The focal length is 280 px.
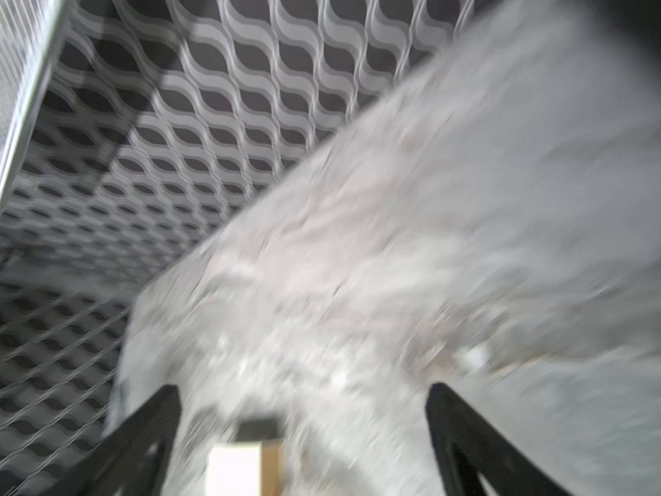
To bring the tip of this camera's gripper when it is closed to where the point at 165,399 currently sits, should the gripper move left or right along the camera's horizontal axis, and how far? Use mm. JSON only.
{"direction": "left", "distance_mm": 40}

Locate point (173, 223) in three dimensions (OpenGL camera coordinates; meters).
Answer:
(-0.358, 0.052, -0.596)

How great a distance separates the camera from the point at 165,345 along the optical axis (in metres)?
0.560

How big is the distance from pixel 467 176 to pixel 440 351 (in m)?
0.155

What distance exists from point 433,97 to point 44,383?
0.969 m

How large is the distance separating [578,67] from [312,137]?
0.329 m

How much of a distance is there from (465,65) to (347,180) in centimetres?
17.5

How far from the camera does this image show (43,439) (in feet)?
1.895

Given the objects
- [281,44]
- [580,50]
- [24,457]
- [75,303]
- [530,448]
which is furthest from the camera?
[75,303]

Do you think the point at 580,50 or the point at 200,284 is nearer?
the point at 580,50

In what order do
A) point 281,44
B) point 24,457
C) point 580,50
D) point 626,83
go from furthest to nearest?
point 24,457
point 281,44
point 580,50
point 626,83

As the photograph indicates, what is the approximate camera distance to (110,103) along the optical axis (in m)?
0.384

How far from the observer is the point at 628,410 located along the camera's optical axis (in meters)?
0.178

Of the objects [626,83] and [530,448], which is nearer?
[530,448]

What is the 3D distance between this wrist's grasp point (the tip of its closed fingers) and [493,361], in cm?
18.3

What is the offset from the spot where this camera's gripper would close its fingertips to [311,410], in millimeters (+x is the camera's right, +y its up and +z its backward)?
(-14, -113, -204)

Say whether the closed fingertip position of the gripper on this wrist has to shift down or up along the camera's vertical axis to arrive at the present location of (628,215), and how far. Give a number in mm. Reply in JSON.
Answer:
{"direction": "up", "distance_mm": 69}

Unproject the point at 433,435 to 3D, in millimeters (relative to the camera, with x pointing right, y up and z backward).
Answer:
(34, -58, -97)

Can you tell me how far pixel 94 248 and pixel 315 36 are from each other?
2.191ft

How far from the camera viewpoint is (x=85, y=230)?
1.883 ft

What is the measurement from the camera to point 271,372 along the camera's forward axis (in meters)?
0.353

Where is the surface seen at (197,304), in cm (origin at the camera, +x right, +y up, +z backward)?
(-26.5, -10.4, -52.8)

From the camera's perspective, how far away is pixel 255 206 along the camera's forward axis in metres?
0.512

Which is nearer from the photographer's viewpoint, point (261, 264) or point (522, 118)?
point (522, 118)

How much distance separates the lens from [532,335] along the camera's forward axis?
0.213 metres

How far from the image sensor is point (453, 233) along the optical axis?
0.885 ft

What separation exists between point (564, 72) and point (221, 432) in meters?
0.528
